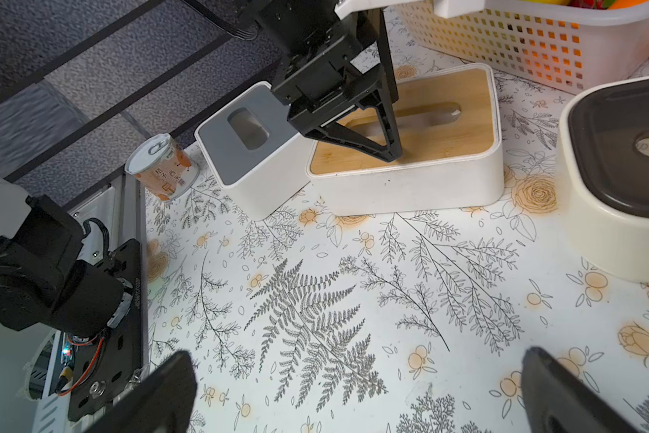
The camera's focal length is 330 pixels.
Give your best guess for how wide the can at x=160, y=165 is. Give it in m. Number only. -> 0.094
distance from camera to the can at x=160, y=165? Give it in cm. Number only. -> 47.2
